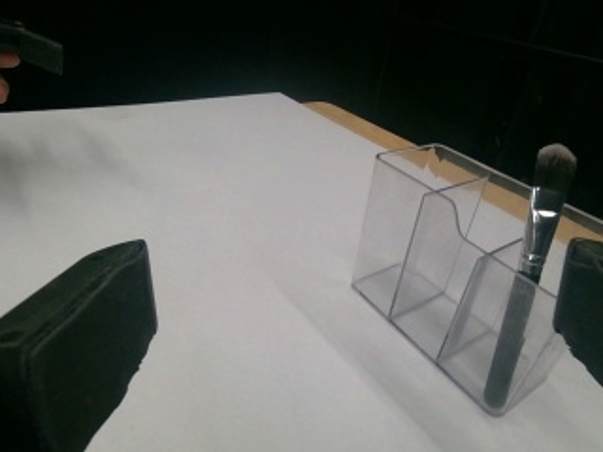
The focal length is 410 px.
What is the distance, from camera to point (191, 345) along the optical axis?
23.8 centimetres

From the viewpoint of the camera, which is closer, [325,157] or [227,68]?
[325,157]

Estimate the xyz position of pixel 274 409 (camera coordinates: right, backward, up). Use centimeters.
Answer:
(-1.4, -20.9, -9.4)

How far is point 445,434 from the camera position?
0.205m

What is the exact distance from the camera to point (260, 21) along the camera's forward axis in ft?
3.613

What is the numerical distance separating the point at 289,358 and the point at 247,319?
1.57 inches

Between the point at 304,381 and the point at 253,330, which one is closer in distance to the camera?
the point at 304,381

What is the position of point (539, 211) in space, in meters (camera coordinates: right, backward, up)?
(0.126, -0.211, 0.008)

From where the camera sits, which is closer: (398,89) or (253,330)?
(253,330)

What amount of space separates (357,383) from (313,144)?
0.353 metres

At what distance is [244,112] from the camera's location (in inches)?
23.60

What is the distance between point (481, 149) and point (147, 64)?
124.7 cm

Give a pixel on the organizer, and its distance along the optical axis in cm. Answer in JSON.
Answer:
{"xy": [445, 255], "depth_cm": 21.4}

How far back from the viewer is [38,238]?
30.8cm

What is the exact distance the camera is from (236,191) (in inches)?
15.75

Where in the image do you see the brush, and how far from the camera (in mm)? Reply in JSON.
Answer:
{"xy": [526, 283], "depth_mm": 177}

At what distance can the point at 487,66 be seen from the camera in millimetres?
1432

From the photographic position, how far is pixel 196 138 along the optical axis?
0.497 metres

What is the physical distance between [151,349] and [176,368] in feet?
0.066
